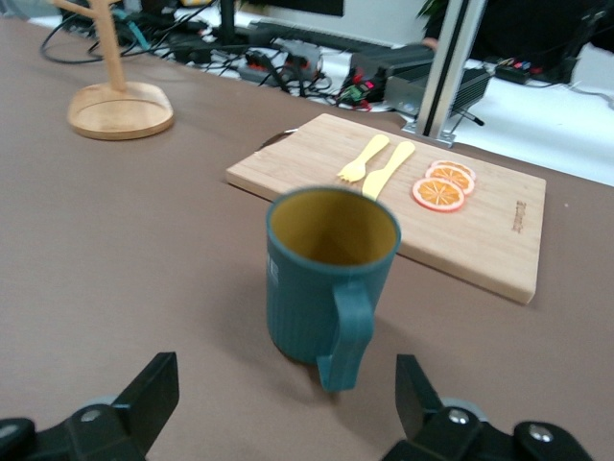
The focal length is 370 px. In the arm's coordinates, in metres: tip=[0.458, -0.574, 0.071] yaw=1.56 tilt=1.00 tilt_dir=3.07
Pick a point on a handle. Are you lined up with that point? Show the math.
Handle: pixel (338, 367)
Spot straight below the gripper: (279, 449)
Gap right in the image ≈ 0.030 m
Gap up in the image ≈ 0.025 m
Image right, in the arm's axes = (cos(yaw), sin(yaw)) = (cos(1.56), sin(1.56)) = (0.011, 1.000)
Image up, in the arm's axes = (-sin(yaw), cos(yaw)) = (-1.000, 0.011)
Move = gap right * image right + gap up * image up = 0.030 * (0.011, 1.000) + 0.025 * (-1.000, 0.011) = (-0.025, 0.030) m
New position = tip + move = (0.458, -0.574) + (-0.025, 0.030) = (0.433, -0.544) m
Length of the move = sqrt((-0.025)^2 + 0.030^2) = 0.039 m
Lined up (within 0.02 m)? 0.039 >= 0.02, so no
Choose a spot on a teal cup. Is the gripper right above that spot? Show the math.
Teal cup: pixel (333, 240)
Spot straight below the gripper: (279, 449)
Gap right in the image ≈ 0.030 m
Gap up in the image ≈ 0.117 m
Image right, in the arm's axes = (cos(yaw), sin(yaw)) = (cos(1.56), sin(1.56)) = (0.011, 1.000)
Image up, in the arm's axes = (-sin(yaw), cos(yaw)) = (-1.000, 0.011)
Move = gap right * image right + gap up * image up = 0.030 * (0.011, 1.000) + 0.117 * (-1.000, 0.011) = (-0.117, 0.031) m
New position = tip + move = (0.458, -0.574) + (-0.117, 0.031) = (0.341, -0.543) m
Length of the move = sqrt((-0.117)^2 + 0.031^2) = 0.121 m
Lined up (within 0.02 m)? 0.121 >= 0.02, so no
